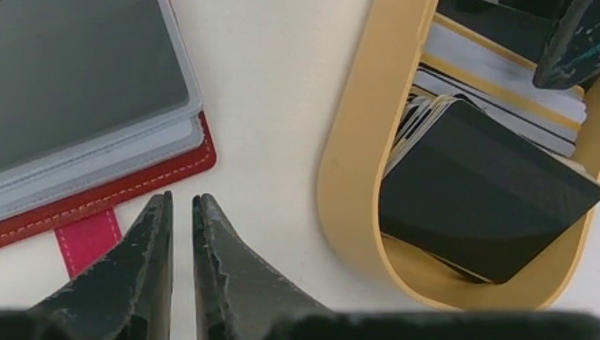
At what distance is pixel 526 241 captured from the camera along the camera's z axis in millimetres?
247

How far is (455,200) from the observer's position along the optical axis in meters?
0.23

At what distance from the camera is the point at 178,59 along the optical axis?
196 mm

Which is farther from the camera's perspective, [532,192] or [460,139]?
[532,192]

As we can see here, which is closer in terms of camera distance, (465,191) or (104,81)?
(104,81)

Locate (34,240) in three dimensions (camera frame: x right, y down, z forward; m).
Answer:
(-0.088, 0.024, 0.186)

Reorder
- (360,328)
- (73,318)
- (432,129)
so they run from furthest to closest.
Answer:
(432,129) → (73,318) → (360,328)

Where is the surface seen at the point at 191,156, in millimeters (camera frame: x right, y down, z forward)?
(-39, -5, 208)

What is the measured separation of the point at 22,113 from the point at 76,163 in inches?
0.92

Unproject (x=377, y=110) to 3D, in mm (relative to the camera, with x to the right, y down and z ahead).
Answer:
(26, -21, 213)

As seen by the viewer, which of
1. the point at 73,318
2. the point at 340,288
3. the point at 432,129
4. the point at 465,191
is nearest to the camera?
the point at 73,318

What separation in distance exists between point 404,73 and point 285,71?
4.6 centimetres

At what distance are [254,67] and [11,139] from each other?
9.3cm

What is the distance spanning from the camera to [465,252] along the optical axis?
24.3 cm

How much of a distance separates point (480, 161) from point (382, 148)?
38 mm

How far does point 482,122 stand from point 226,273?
138mm

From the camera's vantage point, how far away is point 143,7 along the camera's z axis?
0.19 metres

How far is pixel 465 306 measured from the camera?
24.1 centimetres

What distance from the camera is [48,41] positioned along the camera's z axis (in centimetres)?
17.3

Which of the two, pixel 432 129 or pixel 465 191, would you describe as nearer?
pixel 432 129

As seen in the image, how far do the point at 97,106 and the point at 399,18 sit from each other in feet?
0.36

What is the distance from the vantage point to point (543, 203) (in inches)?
9.38

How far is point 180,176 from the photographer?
0.21 metres
